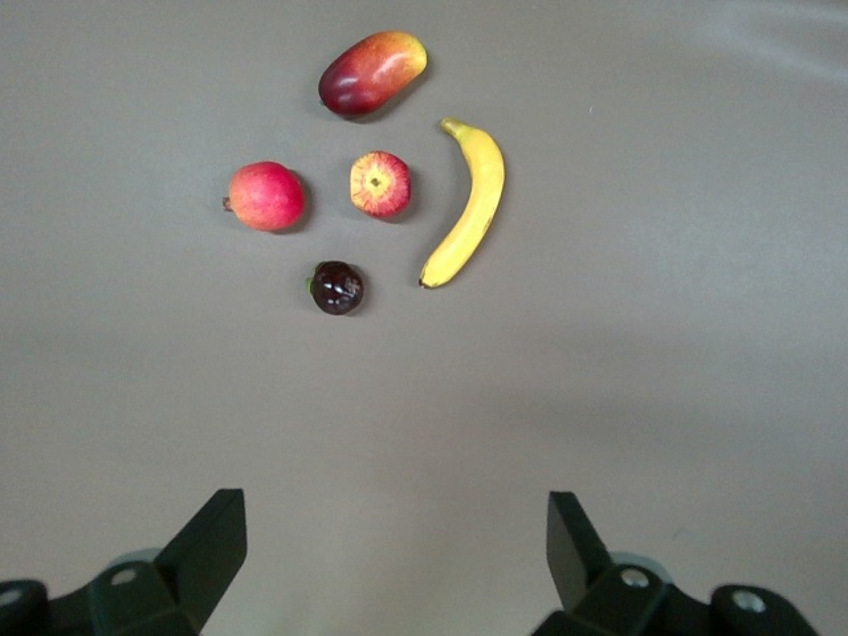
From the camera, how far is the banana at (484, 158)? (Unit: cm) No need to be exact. Around 56cm.
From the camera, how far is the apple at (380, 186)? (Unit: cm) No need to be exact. Around 54cm.
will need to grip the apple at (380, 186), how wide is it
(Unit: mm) Something like 63mm.
